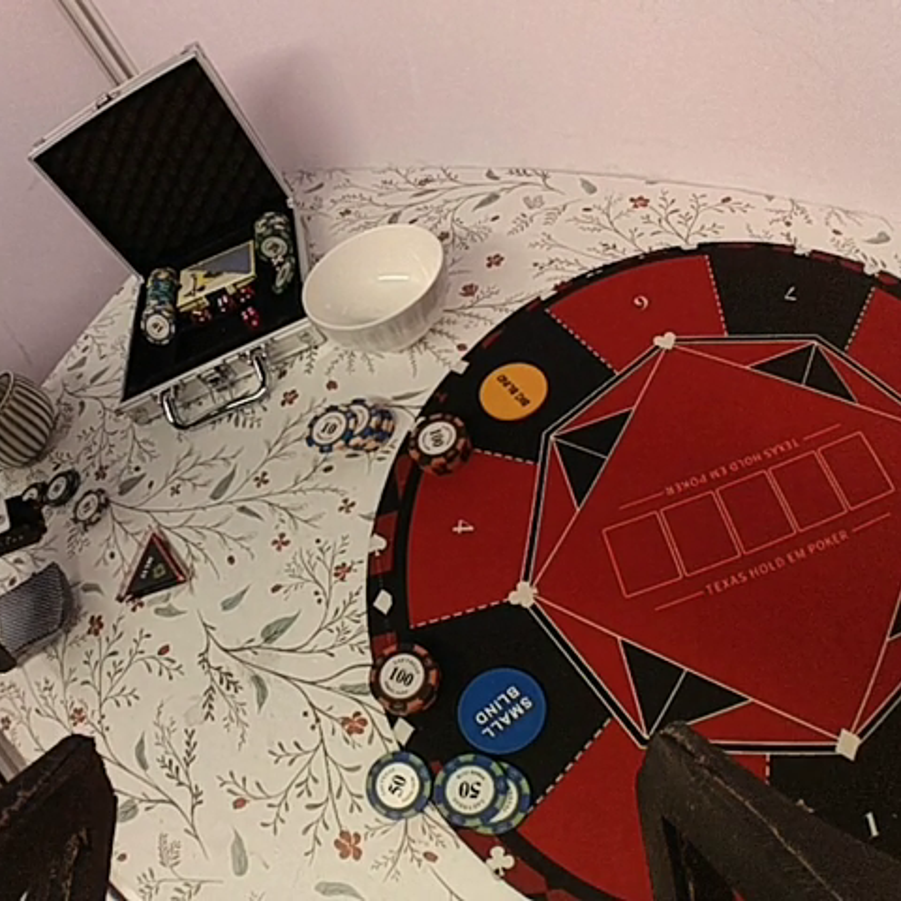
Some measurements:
Width of the orange disc at pixel <515, 393> please. Measure in centimetres. No need to be exact. Number only. Answer: 5
Looking at this photo, is the orange disc at pixel <515, 393> or the blue marker disc at pixel <503, 708> farther from where the picture was taken? Answer: orange disc
depth of the round red-and-black mat at pixel <740, 528>
Measure in centimetres. No need to be exact. Number only. Answer: 32
